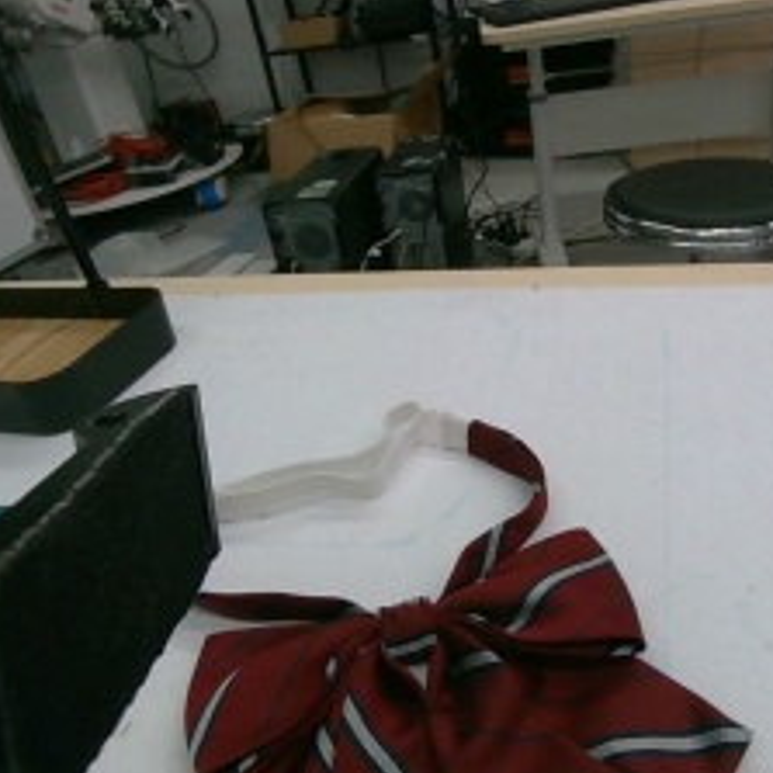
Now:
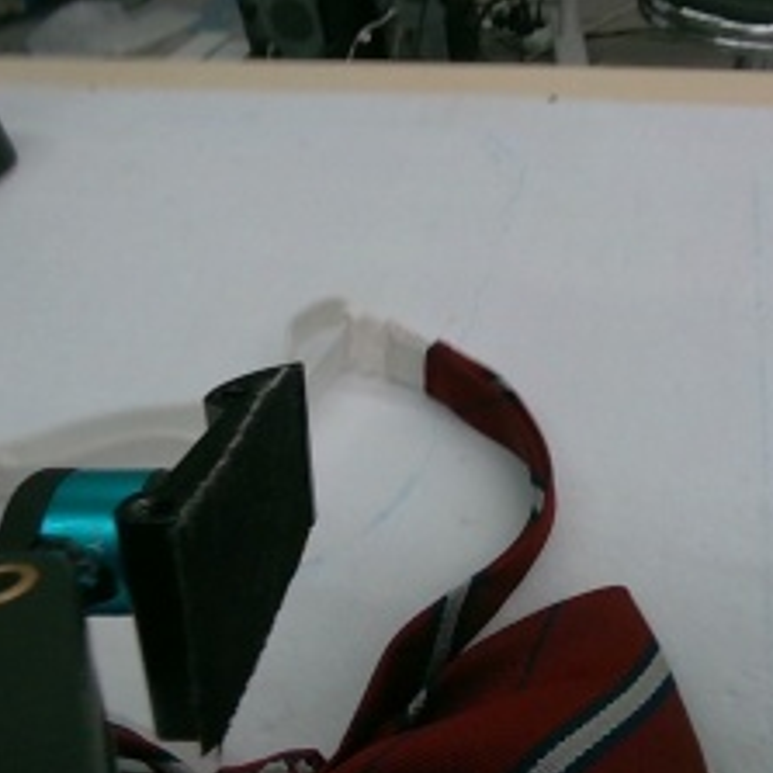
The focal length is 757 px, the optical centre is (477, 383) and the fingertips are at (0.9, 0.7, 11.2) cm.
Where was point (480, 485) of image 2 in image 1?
[504, 496]
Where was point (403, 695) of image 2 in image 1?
[473, 576]
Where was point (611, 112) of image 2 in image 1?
[576, 294]
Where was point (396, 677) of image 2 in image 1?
[468, 568]
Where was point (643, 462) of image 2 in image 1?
[598, 477]
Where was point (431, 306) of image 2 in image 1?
[467, 408]
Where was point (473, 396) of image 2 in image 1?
[497, 447]
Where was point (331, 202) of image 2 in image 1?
[395, 354]
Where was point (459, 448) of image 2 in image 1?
[490, 479]
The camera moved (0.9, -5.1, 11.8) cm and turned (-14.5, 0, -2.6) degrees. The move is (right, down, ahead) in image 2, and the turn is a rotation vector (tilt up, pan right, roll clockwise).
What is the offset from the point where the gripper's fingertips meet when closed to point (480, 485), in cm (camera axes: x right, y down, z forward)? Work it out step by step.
In image 1: (504, 496)
Lens distortion: small
Corrected for the turn = (504, 496) rotated by (14.5, 0, 2.6) degrees = (503, 304)
Shift in y = 304 - 485 = -181 px
Pixels from centre = 304 - 383 = -79 px
Depth = (focal length * move down - pixels from centre * move ahead) / shift = (757 * (-5.1) - (-79) * 11.8) / (-181) = (-3860.7 - (-932.2)) / (-181) = -2928.5 / (-181) = 16.2 cm
Right of the camera = (x - centre x) * depth / focal length = (480 - 477) * 16.2 / 757 = 0.1 cm
Down from the camera = (y - centre y) * depth / focal length = (485 - 383) * 16.2 / 757 = 2.2 cm
Offset = (right, down, depth) - fingertips = (0.1, 2.2, 16.2) - (0.9, 0.7, 11.2) = (-0.8, 1.5, 5.0) cm
Between the fingers? no
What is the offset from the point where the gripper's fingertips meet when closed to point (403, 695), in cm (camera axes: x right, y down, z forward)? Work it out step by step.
In image 1: (473, 576)
Lens distortion: small
Corrected for the turn = (473, 576) rotated by (14.5, 0, 2.6) degrees = (469, 380)
Shift in y = 380 - 695 = -315 px
Pixels from centre = 380 - 383 = -3 px
Depth = (focal length * move down - pixels from centre * move ahead) / shift = (757 * (-5.1) - (-3) * 11.8) / (-315) = (-3860.7 - (-35.4)) / (-315) = -3825.3 / (-315) = 12.1 cm
Right of the camera = (x - centre x) * depth / focal length = (403 - 477) * 12.1 / 757 = -1.2 cm
Down from the camera = (y - centre y) * depth / focal length = (695 - 383) * 12.1 / 757 = 5.0 cm
Offset = (right, down, depth) - fingertips = (-1.2, 5.0, 12.1) - (0.9, 0.7, 11.2) = (-2.1, 4.3, 0.9) cm
Between the fingers? no
